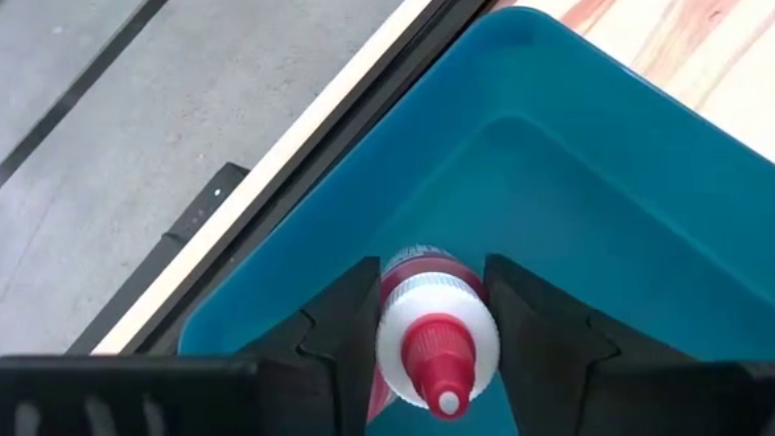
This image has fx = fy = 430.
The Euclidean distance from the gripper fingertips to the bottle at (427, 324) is 2.5 cm.
